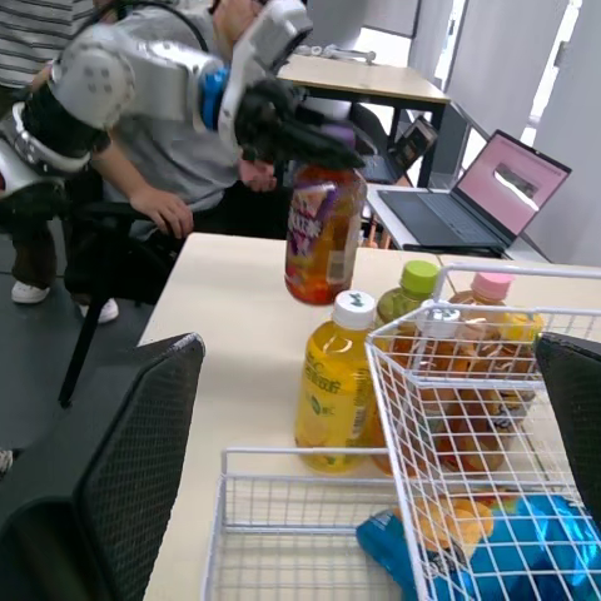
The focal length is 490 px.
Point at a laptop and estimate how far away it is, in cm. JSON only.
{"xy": [476, 218], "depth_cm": 123.3}
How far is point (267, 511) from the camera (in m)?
0.365
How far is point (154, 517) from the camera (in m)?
0.075
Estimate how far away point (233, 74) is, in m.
0.348
